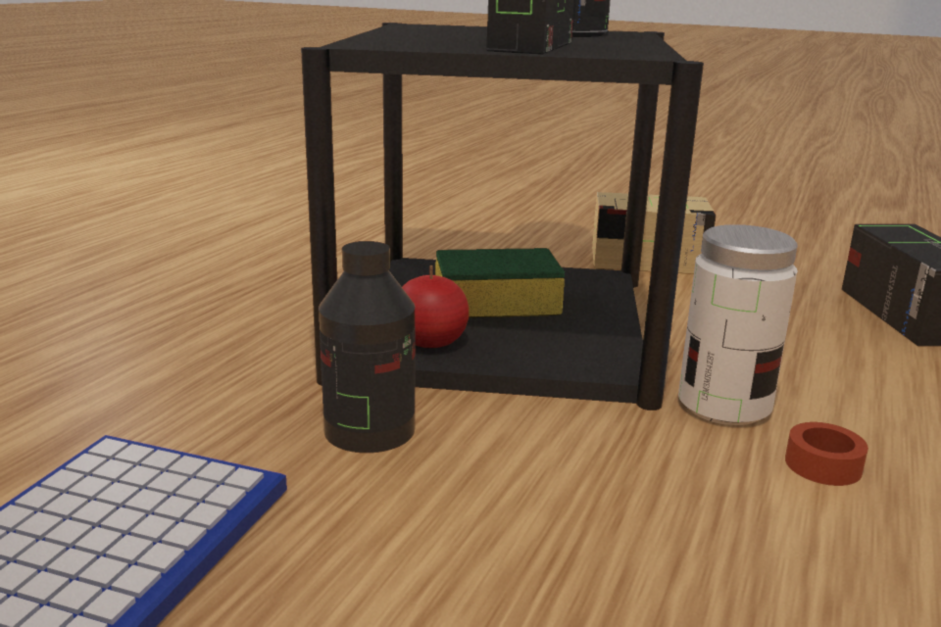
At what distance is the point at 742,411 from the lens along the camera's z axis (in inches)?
23.63

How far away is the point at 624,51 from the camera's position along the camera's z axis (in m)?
0.601

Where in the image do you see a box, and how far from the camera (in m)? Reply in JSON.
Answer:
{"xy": [898, 278], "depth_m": 0.775}

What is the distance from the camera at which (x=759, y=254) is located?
56.0cm

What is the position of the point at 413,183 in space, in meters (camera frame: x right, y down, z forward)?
(-0.082, -0.186, 1.245)

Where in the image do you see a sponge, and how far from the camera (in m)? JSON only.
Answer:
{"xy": [505, 280], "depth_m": 0.735}

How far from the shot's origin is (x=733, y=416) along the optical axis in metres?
0.602

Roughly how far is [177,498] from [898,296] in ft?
2.064

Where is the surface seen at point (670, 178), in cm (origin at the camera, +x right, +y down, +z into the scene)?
(13.0, -8.8, 56.5)

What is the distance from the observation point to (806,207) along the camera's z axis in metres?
1.177

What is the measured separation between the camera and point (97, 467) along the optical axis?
0.513m

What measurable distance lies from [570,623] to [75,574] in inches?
9.55

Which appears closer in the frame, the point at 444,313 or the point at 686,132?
the point at 686,132

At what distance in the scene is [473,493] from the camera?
1.722 ft

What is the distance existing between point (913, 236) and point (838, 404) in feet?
0.850

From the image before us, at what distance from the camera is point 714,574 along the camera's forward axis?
460mm

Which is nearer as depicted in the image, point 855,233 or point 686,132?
point 686,132

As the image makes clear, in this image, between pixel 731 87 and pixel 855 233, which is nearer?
pixel 855 233

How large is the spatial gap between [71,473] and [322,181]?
0.242 meters
